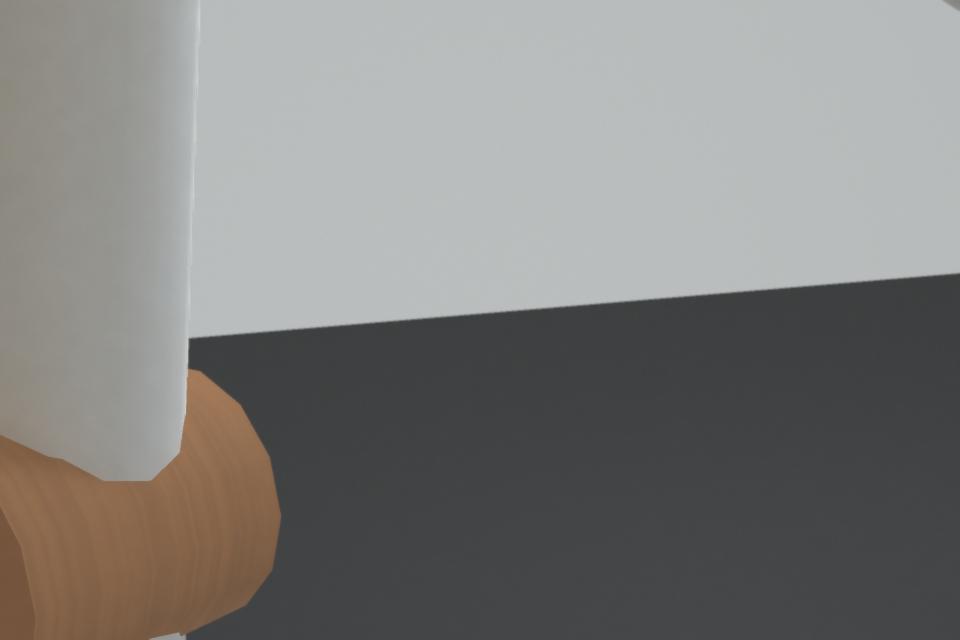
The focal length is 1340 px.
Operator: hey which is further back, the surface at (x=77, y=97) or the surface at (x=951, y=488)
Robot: the surface at (x=951, y=488)
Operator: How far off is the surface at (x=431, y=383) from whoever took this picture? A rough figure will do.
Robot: 14 ft
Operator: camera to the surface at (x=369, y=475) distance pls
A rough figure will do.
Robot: 11 ft
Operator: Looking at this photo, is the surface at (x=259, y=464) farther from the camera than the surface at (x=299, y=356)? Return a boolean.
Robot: false
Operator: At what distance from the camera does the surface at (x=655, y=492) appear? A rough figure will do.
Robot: 11 ft
